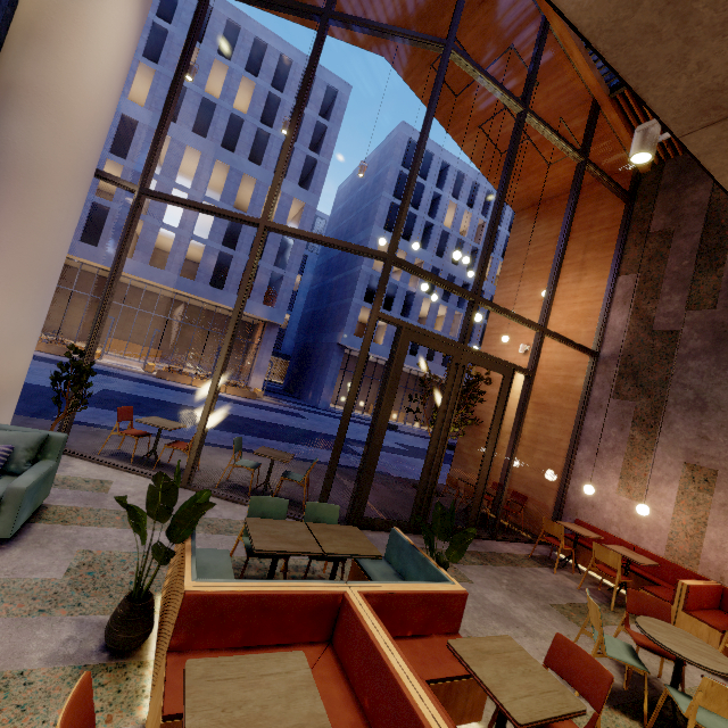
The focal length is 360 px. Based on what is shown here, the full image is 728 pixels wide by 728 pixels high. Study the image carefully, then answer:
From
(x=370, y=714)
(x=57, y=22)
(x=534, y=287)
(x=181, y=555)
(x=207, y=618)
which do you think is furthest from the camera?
(x=534, y=287)

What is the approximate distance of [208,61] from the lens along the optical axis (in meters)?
26.0

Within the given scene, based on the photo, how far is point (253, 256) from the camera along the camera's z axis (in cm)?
616

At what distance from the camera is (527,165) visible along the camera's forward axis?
427 inches

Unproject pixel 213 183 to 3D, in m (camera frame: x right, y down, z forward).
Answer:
(-12.74, -15.24, 30.77)

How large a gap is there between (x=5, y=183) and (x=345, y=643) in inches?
240

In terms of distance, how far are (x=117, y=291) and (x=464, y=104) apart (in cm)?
3169

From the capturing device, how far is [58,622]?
2.78m

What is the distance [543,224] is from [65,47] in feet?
38.1

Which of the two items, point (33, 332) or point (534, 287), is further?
point (534, 287)

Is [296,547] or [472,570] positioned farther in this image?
[472,570]

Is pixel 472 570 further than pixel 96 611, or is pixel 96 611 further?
pixel 472 570

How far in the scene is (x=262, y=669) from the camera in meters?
1.92

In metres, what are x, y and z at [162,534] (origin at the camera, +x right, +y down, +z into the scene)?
(-2.44, 2.05, 4.39)

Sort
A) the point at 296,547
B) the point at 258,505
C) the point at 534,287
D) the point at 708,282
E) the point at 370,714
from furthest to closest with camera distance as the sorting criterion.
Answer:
the point at 534,287 → the point at 708,282 → the point at 258,505 → the point at 296,547 → the point at 370,714

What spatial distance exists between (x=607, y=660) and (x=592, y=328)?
708 centimetres

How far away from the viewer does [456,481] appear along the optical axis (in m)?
8.73

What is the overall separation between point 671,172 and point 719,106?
8.39 meters

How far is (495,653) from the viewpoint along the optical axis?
2588mm

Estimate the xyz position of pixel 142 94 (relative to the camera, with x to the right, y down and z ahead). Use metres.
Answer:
(-16.89, -20.53, 27.78)

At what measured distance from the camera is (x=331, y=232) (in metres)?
44.1

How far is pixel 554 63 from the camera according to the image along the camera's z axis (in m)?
8.23

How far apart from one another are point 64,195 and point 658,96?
6.32 meters
